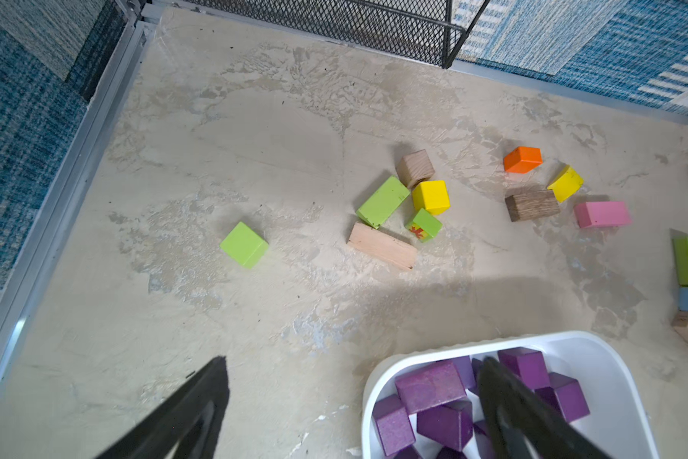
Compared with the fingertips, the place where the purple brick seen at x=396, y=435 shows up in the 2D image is lower.
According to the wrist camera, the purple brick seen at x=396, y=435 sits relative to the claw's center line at 0.17 meters down.
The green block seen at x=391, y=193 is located 0.22 meters from the end effector's fingertips.
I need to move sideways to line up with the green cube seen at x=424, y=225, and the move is 0.07 meters to the right.
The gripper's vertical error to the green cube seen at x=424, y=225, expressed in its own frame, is 0.04 meters down.
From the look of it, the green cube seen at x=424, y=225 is 0.27 meters from the camera.
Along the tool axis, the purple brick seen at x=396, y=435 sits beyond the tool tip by 0.06 meters.
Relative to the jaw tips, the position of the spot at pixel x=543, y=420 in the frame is lower.
